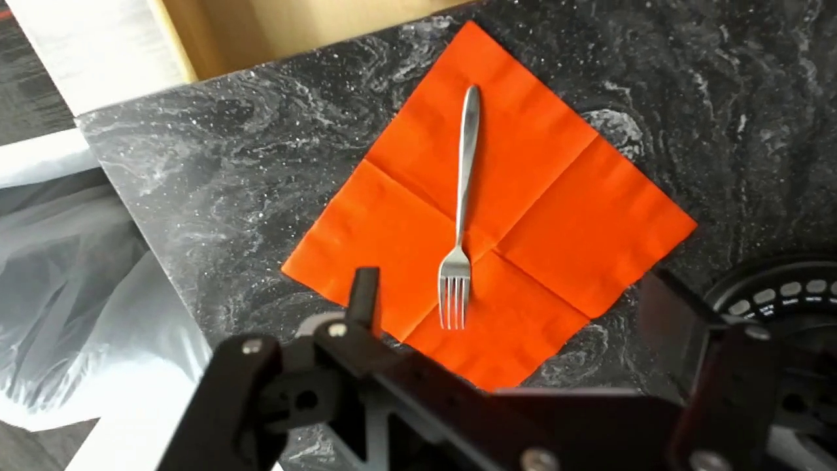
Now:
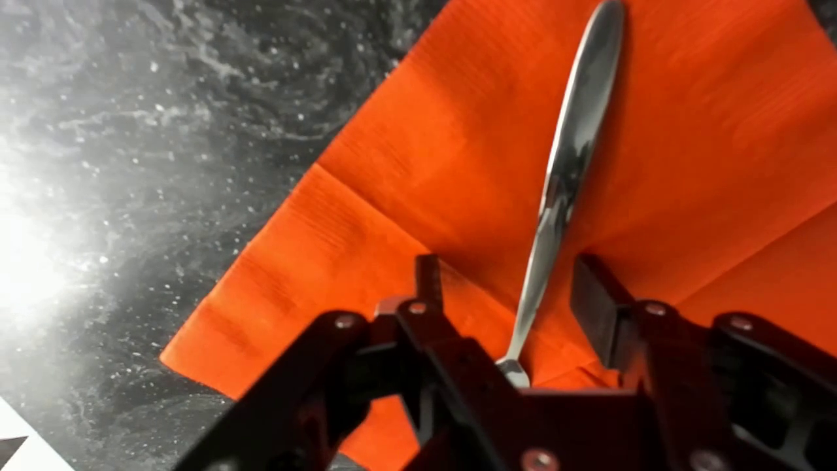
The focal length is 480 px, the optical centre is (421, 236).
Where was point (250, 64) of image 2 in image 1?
[337, 119]
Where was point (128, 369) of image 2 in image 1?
[262, 280]
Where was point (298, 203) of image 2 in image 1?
[355, 178]
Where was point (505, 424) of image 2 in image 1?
on the gripper
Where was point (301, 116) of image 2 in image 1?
[357, 138]
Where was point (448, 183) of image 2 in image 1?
[420, 162]
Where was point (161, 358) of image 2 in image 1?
[281, 270]
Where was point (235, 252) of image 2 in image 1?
[325, 205]
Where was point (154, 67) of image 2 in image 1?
[298, 123]
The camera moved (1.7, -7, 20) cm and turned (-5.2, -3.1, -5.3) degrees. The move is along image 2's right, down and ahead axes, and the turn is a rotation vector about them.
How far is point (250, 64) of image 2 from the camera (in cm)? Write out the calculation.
Match in image 1: (337, 119)
Lens distortion: small
With the camera's turn undone = (337, 119) rotated by (5.2, 3.1, 5.3) degrees = (375, 66)
Disparity in x = 375 − 250 = 125 px
Pixels from centre = 375 − 421 = -46 px
Depth = (focal length × move right − pixels from centre × move ahead) ÷ disparity = (480 × 1.7 − (-46) × 20) ÷ 125 = (816 − (-920)) ÷ 125 = 1736 ÷ 125 = 13.9 cm
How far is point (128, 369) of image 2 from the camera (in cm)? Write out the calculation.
Match in image 1: (262, 280)
Lens distortion: small
With the camera's turn undone = (262, 280) rotated by (5.2, 3.1, 5.3) degrees = (289, 223)
Disparity in x = 289 − 128 = 161 px
Pixels from centre = 289 − 421 = -132 px
Depth = (focal length × move right − pixels from centre × move ahead) ÷ disparity = (480 × 1.7 − (-132) × 20) ÷ 161 = (816 − (-2640)) ÷ 161 = 3456 ÷ 161 = 21.5 cm
